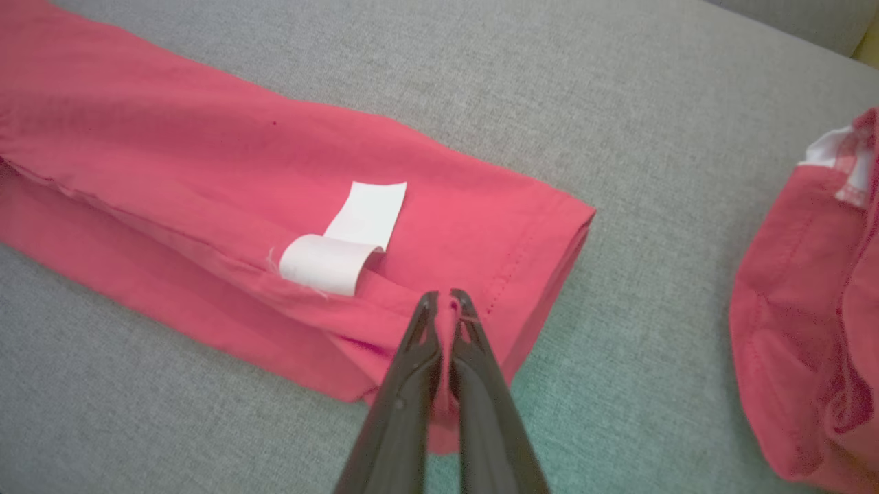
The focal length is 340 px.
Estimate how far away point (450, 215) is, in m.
0.145
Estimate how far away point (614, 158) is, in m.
0.166
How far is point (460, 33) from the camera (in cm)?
19.8
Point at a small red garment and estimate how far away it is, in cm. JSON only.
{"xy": [160, 179], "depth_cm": 14.1}
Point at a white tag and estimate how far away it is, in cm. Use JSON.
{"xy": [325, 258], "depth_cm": 11.3}
